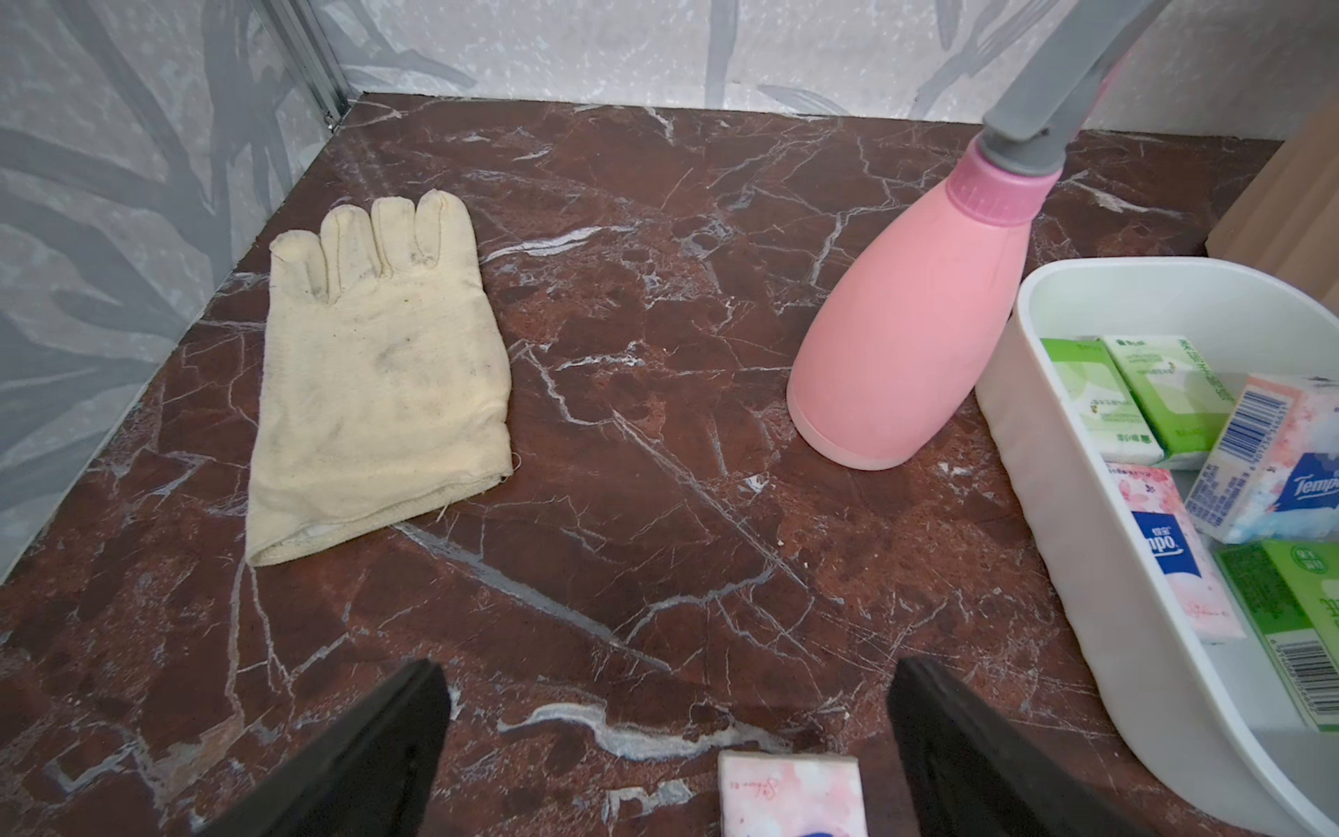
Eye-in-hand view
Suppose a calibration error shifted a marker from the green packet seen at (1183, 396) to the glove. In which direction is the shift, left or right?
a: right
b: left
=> b
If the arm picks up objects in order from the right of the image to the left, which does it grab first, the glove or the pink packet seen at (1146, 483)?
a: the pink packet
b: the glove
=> a
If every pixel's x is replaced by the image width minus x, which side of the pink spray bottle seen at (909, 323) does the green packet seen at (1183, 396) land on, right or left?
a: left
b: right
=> a
